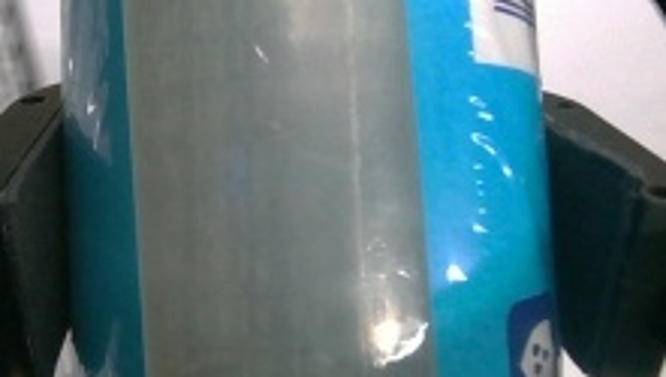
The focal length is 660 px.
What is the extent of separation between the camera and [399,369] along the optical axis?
0.225 feet

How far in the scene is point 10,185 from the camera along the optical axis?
0.237 ft

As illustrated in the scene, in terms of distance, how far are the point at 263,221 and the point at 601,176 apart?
0.05 m

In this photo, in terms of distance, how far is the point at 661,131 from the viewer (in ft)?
1.77

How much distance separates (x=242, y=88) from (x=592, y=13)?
562 mm

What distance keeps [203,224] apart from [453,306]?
0.092ft

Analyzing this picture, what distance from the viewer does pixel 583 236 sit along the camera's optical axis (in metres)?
0.09

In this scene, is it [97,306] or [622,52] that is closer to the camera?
[97,306]

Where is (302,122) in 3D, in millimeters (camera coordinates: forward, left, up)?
(69, 3, 7)

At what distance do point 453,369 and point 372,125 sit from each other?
0.03 meters

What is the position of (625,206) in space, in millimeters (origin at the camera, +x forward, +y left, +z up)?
(83, -35, -2)

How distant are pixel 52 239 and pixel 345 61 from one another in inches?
1.76

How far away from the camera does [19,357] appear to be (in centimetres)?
7.8

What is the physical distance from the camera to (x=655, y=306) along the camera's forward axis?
3.39 inches

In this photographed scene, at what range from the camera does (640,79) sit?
1.837 ft

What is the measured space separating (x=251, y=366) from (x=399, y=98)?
0.107ft

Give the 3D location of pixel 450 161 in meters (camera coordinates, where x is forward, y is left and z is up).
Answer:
(0.075, -0.013, 0.003)

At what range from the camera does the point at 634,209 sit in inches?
3.22

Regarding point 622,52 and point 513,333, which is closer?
point 513,333

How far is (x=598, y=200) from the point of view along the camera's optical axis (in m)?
0.09
